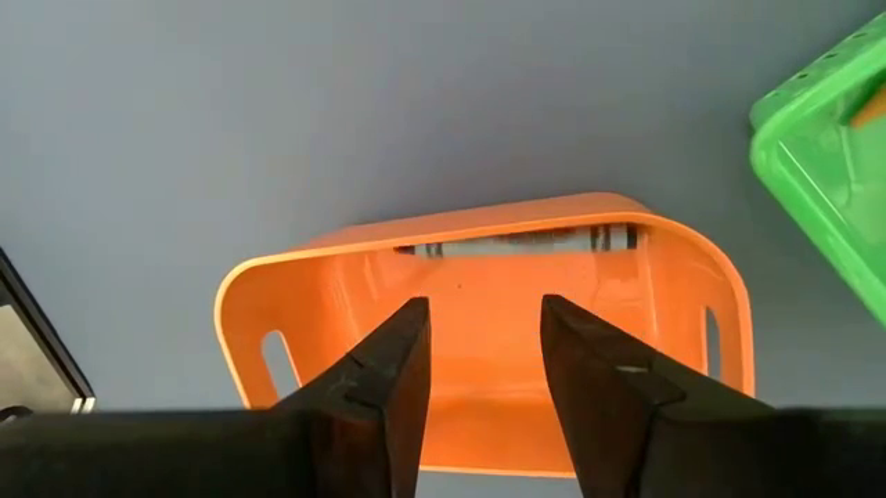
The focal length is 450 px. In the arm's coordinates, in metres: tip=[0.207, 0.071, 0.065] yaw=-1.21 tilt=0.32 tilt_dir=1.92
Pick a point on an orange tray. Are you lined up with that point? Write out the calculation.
Orange tray: pixel (319, 292)
Where the gripper would land: (528, 237)
Error right in the picture ~ -0.085 m
Error up in the picture ~ -0.030 m
Picture right, in the arm's axes = (cos(yaw), sin(yaw)) = (cos(-1.21), sin(-1.21)) = (0.353, -0.936)
Picture up, in the arm's axes = (-sin(yaw), cos(yaw)) = (0.936, 0.353)
Move = error right * picture right + error up * picture up = -0.085 * (0.353, -0.936) + (-0.030) * (0.936, 0.353) = (-0.058, 0.069) m
New position = tip + move = (0.207, 0.071) + (-0.058, 0.069) = (0.149, 0.140) m
Distance to move = sqrt((-0.058)**2 + 0.069**2) = 0.090 m
Lined up (within 0.02 m)? 0.090 >= 0.02, so no
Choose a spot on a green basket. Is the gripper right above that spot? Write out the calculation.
Green basket: pixel (817, 158)
Where the gripper would land: (528, 237)
Error right in the picture ~ 0.084 m
Error up in the picture ~ 0.033 m
Picture right, in the arm's axes = (cos(yaw), sin(yaw)) = (cos(-1.21), sin(-1.21)) = (0.353, -0.936)
Picture up, in the arm's axes = (-sin(yaw), cos(yaw)) = (0.936, 0.353)
Move = error right * picture right + error up * picture up = 0.084 * (0.353, -0.936) + 0.033 * (0.936, 0.353) = (0.061, -0.067) m
New position = tip + move = (0.207, 0.071) + (0.061, -0.067) = (0.268, 0.004) m
Distance to move = sqrt(0.061**2 + (-0.067)**2) = 0.091 m
Lined up (within 0.02 m)? 0.091 >= 0.02, so no
